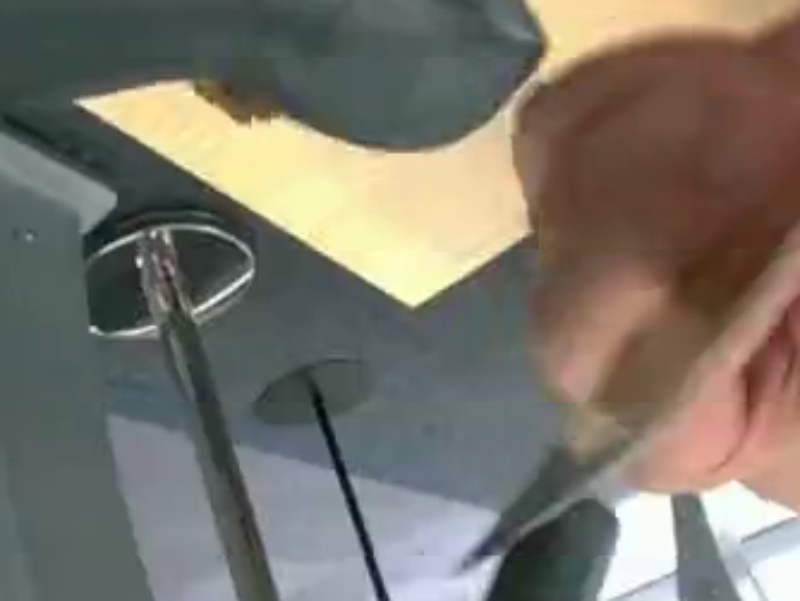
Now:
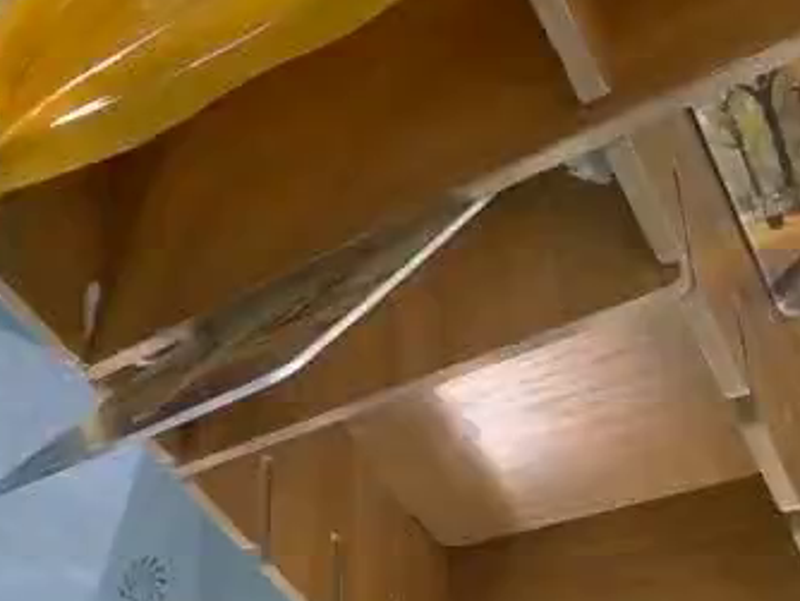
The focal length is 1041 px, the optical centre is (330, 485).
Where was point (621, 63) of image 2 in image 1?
out of view
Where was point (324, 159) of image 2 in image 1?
out of view
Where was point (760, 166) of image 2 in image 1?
out of view
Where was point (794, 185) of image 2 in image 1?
out of view
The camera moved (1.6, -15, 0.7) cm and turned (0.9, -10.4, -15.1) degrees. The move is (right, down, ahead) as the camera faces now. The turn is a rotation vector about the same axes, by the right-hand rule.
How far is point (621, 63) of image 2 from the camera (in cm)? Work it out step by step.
In image 1: out of view, so can't triangulate
Depth by eye ≈ 12.7 cm
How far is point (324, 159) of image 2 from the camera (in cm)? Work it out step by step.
In image 1: out of view, so can't triangulate
Depth by eye ≈ 15.7 cm
